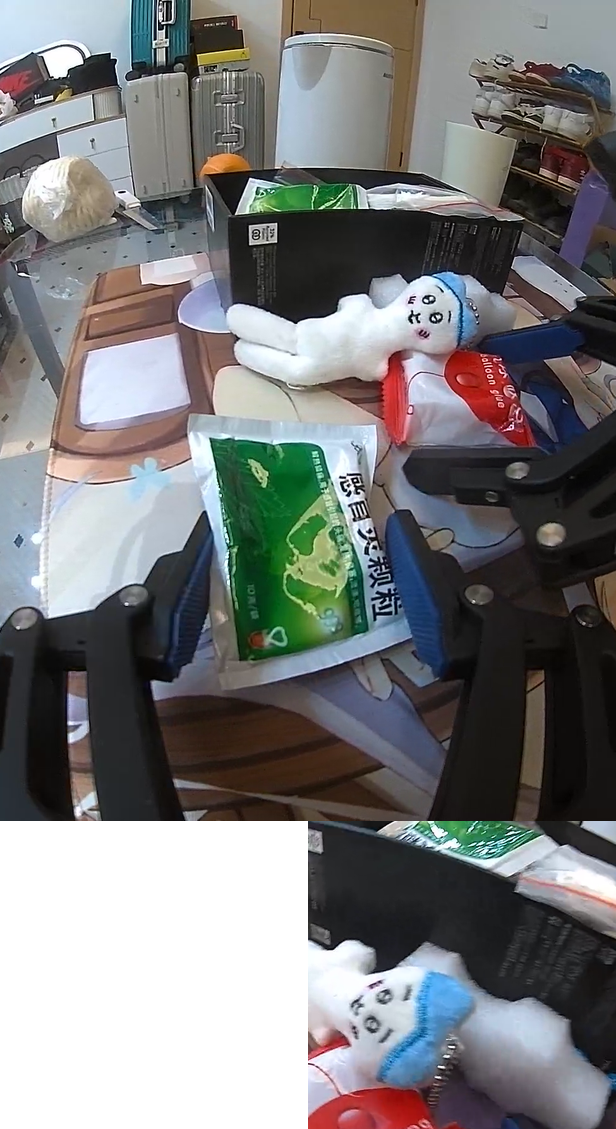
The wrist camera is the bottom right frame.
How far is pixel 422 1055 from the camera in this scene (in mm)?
87

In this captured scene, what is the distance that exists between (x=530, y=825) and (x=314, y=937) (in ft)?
0.457

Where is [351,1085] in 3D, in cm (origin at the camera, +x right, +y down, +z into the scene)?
(-3.4, 3.4, 9.8)

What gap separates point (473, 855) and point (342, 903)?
0.062 meters

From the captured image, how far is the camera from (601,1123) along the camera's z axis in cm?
13.3

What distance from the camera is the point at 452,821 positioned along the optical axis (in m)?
0.169

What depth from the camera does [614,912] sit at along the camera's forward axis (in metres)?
0.099

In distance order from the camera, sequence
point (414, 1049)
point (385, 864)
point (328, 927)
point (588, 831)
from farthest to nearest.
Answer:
point (588, 831), point (328, 927), point (385, 864), point (414, 1049)

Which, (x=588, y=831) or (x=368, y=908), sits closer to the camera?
(x=368, y=908)

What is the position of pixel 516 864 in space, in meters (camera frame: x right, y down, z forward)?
(0.026, -0.048, 0.144)

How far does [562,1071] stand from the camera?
105 mm

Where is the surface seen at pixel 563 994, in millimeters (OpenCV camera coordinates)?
(36, 6, 117)

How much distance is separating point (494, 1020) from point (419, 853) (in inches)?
2.37

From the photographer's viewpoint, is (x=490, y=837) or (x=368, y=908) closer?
(x=368, y=908)

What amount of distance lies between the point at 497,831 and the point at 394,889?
69 millimetres

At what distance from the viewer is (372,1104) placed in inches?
3.73

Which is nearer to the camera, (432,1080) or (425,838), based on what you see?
(432,1080)

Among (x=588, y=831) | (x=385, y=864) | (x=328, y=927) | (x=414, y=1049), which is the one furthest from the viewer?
(x=588, y=831)

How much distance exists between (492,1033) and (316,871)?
9.6 centimetres

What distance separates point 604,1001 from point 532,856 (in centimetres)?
7.2

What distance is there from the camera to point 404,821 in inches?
7.10

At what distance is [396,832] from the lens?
0.176 m

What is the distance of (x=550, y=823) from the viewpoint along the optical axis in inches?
7.36
